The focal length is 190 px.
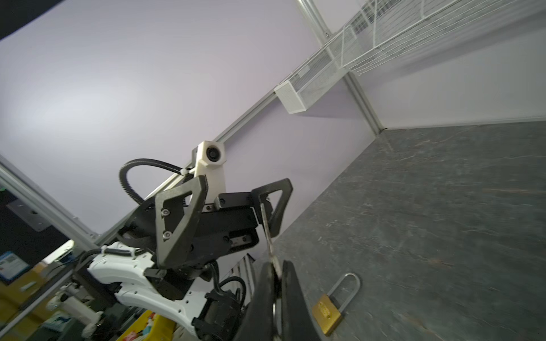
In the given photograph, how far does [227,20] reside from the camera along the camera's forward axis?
648mm

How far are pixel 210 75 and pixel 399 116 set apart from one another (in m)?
0.69

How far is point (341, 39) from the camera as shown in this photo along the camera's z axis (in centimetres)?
63.3

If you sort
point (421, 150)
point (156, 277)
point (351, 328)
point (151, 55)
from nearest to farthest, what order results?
point (156, 277), point (351, 328), point (421, 150), point (151, 55)

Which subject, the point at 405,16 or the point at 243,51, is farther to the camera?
the point at 243,51

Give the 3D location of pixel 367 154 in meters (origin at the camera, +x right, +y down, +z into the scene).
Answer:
(0.343, -0.033, 0.719)

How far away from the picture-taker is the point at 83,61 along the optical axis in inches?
21.92

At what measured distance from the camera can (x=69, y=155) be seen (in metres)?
0.57

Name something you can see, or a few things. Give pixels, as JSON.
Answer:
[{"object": "silver key", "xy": [266, 230]}]

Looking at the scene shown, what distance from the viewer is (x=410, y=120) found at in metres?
0.68

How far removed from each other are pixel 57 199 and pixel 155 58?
0.50m

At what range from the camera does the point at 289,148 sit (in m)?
0.74

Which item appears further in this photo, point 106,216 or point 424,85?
point 106,216

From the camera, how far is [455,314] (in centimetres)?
26.8

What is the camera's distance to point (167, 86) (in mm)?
620

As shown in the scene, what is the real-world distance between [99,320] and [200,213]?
1367 mm

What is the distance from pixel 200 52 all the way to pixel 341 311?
76.6 centimetres

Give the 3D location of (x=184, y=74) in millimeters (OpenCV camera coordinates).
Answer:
(-300, -275, 629)
